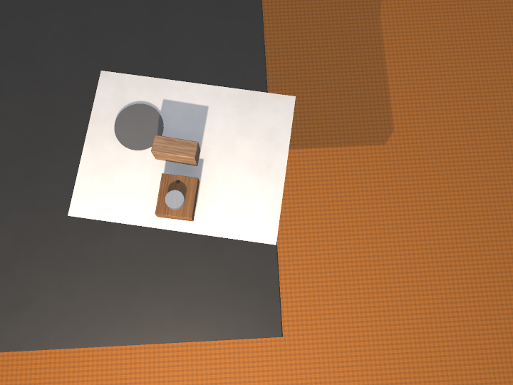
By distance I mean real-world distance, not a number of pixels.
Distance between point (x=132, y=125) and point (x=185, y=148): 13.7 centimetres
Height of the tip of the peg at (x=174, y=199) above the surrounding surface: 1.4 centimetres
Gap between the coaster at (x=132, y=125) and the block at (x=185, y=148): 0.5 centimetres
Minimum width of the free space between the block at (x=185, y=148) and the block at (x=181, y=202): 3.0 centimetres
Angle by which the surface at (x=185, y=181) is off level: 0°
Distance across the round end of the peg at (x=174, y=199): 3.5 centimetres
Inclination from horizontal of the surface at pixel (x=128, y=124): 0°
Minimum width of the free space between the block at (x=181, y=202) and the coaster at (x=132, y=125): 6.8 centimetres
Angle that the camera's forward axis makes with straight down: 14°
